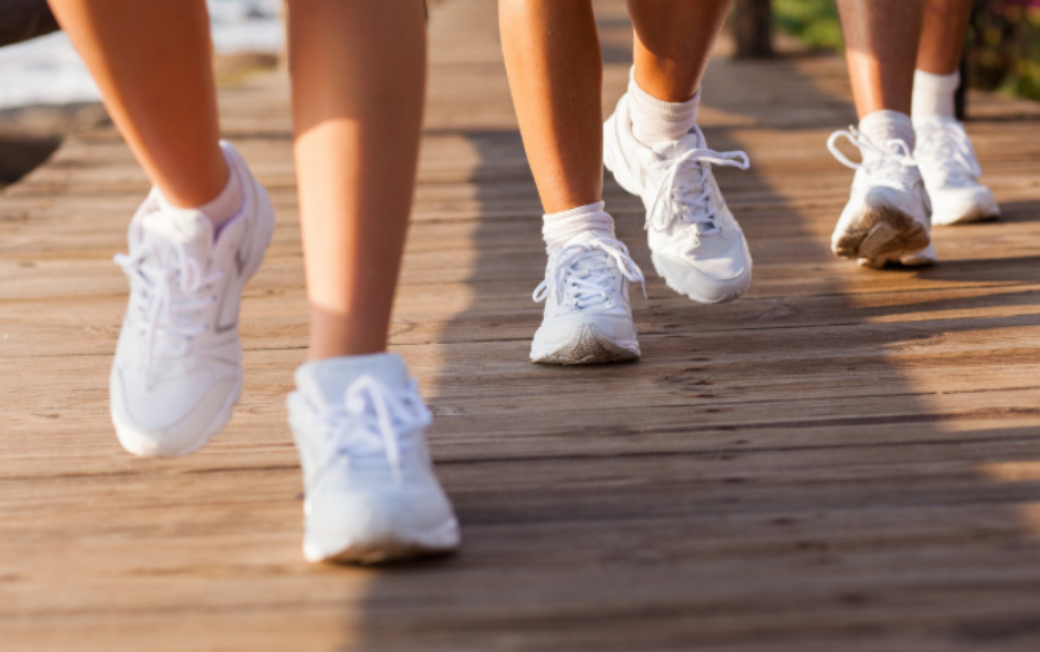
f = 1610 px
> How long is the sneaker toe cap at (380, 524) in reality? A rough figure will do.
4 inches.
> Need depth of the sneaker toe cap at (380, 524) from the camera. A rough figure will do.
40 inches.
